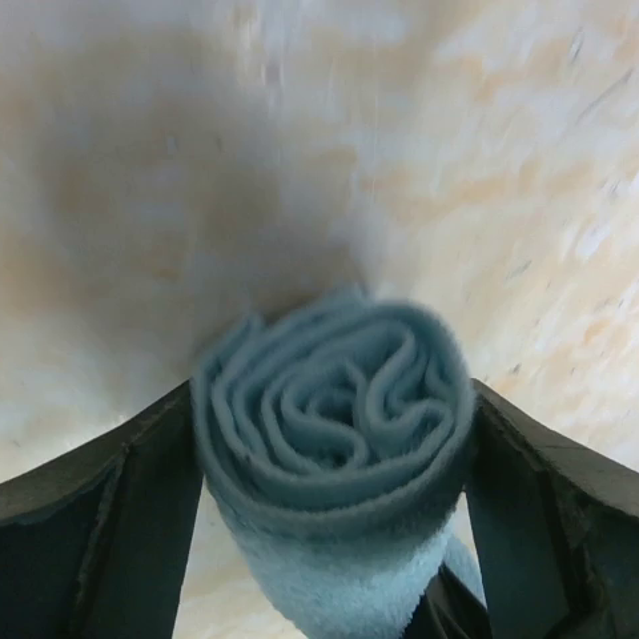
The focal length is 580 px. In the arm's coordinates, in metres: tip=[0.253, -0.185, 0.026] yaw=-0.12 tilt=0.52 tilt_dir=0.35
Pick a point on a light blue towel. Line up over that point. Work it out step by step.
Light blue towel: at (336, 398)
Going straight down, the gripper lands at: (331, 394)
Offset right in the image: about -0.004 m
Offset up in the image: about 0.011 m
Image right, in the arm's axes = (cos(yaw), sin(yaw)) = (cos(-0.12), sin(-0.12)) = (0.993, -0.120)
Image up, in the arm's axes = (-sin(yaw), cos(yaw)) = (0.120, 0.993)
Move = offset right * image right + offset up * image up = -0.004 * (0.993, -0.120) + 0.011 * (0.120, 0.993) = (-0.003, 0.011) m
Goal = tip + move = (0.253, -0.185) + (-0.003, 0.011) = (0.250, -0.174) m
Length of the move = sqrt((-0.003)^2 + 0.011^2) = 0.011 m
Lined up to begin with (within 0.02 m)? 0.011 < 0.02, so yes
